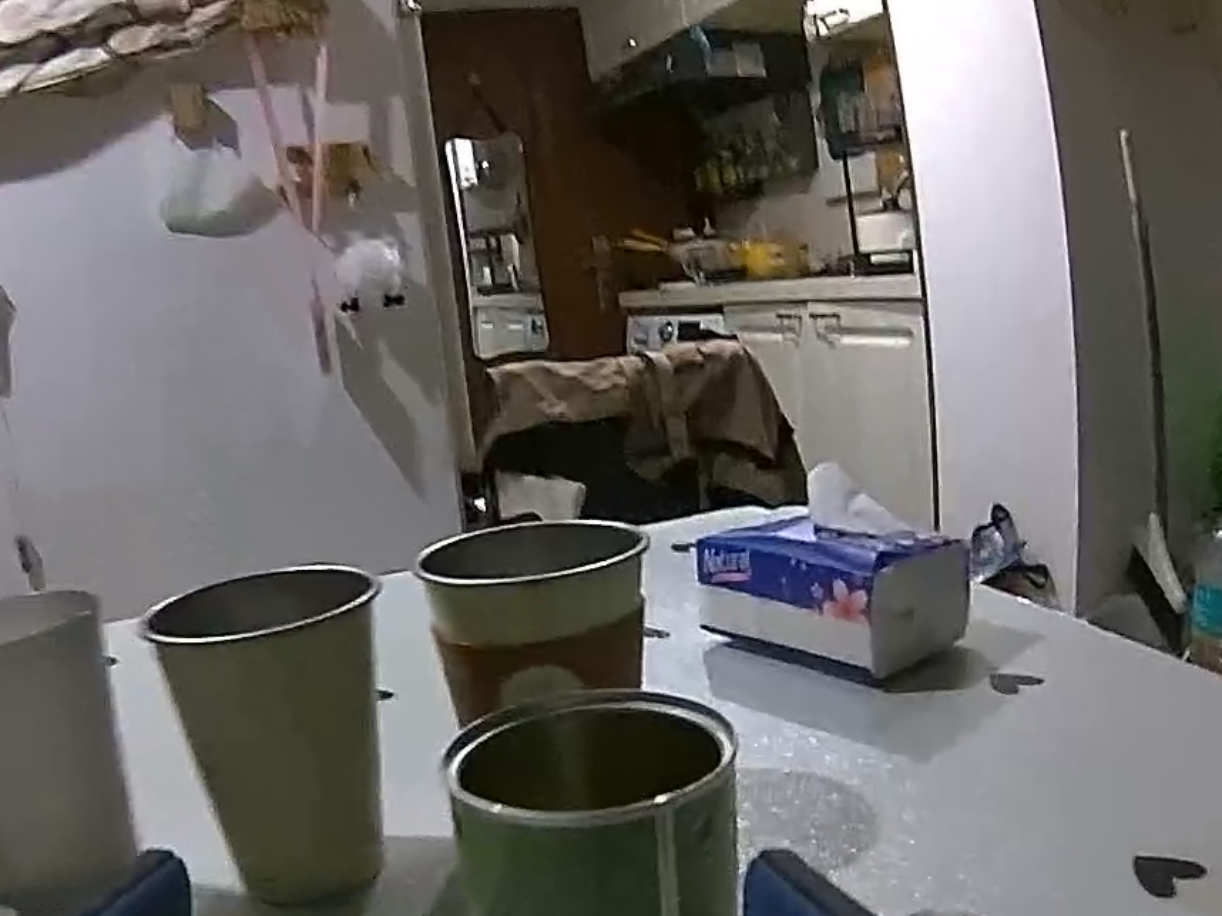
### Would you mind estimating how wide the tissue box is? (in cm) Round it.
6 cm

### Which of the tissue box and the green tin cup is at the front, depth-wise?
the green tin cup

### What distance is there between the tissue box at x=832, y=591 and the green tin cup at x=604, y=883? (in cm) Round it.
28 cm

